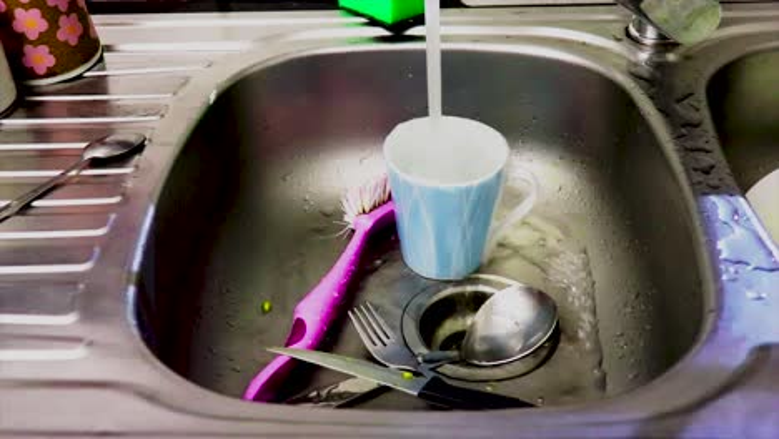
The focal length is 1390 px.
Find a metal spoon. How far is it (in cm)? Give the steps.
Location: (503, 328)
Opposite edges: (420, 361), (553, 301)
Apparent size = √((553 − 420)² + (361 − 301)²) = 146 px
True size ≈ 10.0 cm
Distance = focal length × true size / apparent size = 1390 × 10.0 / 146 = 95.2 cm
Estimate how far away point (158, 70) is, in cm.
106.4
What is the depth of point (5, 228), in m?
0.90
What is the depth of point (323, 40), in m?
1.09
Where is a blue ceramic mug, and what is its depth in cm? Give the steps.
Location: (450, 193)
Opposite edges: (445, 117), (455, 278)
Apparent size = √((455 − 445)² + (278 − 117)²) = 161 px
True size ≈ 11.4 cm
Distance = focal length × true size / apparent size = 1390 × 11.4 / 161 = 98.4 cm
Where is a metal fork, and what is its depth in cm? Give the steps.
Location: (383, 340)
Opposite edges: (353, 310), (413, 371)
Apparent size = √((413 − 353)² + (371 − 310)²) = 86 px
True size ≈ 5.9 cm
Distance = focal length × true size / apparent size = 1390 × 5.9 / 86 = 95.4 cm
